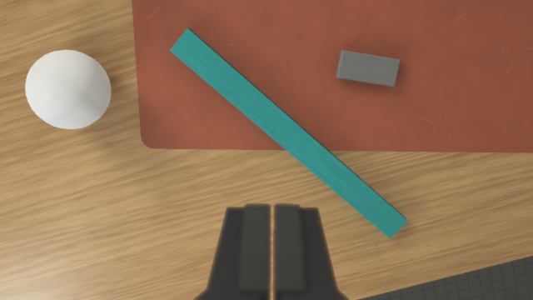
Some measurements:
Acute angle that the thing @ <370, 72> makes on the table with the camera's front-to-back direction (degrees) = 81
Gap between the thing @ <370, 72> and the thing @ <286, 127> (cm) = 5.5
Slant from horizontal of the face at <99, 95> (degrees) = 67
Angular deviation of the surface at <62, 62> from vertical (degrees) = 38
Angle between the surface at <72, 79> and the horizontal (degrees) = 36
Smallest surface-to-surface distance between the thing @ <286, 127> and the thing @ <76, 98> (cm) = 5.8
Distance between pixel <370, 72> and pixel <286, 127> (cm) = 9.0
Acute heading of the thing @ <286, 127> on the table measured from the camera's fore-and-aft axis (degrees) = 48
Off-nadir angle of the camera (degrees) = 16
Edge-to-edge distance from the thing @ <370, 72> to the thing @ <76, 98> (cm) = 19.9
